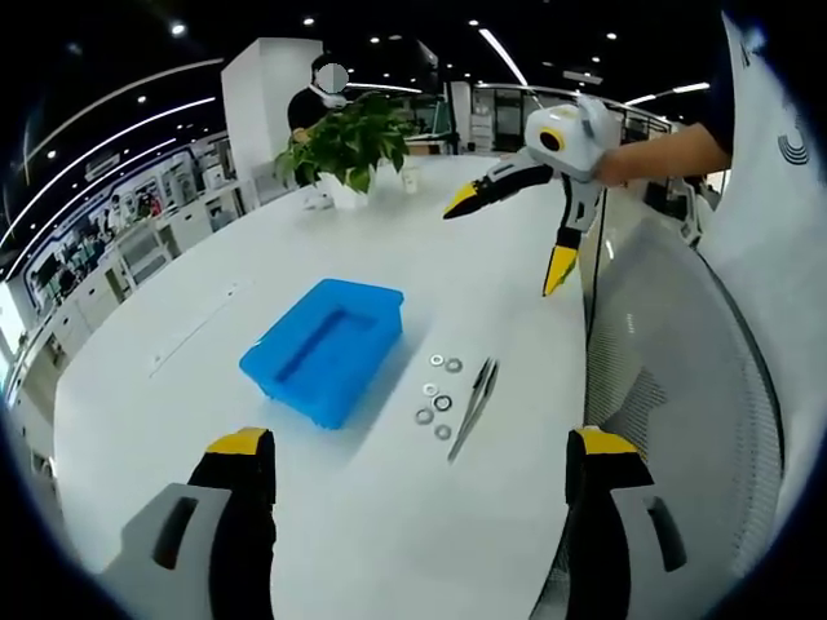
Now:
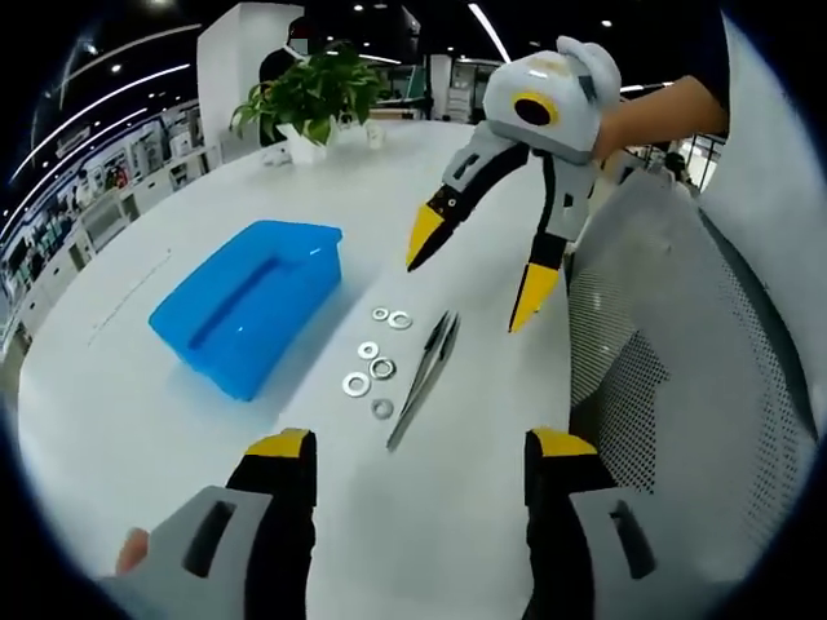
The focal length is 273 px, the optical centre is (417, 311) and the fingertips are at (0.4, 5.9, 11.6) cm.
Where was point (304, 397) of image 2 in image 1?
[382, 425]
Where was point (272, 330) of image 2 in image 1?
[356, 375]
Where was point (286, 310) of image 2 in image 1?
[365, 360]
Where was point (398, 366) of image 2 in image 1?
[453, 400]
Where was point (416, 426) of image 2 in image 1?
[469, 444]
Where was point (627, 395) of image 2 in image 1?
[628, 419]
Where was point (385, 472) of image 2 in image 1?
[446, 482]
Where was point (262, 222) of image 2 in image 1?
[330, 281]
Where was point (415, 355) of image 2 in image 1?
[466, 392]
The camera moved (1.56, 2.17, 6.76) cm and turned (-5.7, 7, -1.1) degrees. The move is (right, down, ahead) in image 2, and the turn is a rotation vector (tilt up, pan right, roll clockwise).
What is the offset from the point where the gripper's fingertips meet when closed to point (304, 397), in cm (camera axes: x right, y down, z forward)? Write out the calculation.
Same point in image 1: (382, 425)
Lens distortion: too large to triangulate
Depth by eye ≈ 17.2 cm
Right of the camera ≈ -7.9 cm
Down from the camera ≈ 6.0 cm
From the fingertips = (right, down, depth) - fingertips = (-7.9, 6.0, 17.2) - (0.4, 5.9, 11.6) = (-8.3, 0.1, 5.6) cm
Would the fingertips close on that exact spot? no
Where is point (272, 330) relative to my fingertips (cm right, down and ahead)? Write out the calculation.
Same point in image 1: (356, 375)
Lens distortion: too large to triangulate
Depth by eye ≈ 17.7 cm
Right of the camera ≈ -10.5 cm
Down from the camera ≈ 1.3 cm
From the fingertips = (right, down, depth) - fingertips = (-10.5, 1.3, 17.7) - (0.4, 5.9, 11.6) = (-10.9, -4.6, 6.1) cm
Would the fingertips close on that exact spot? no
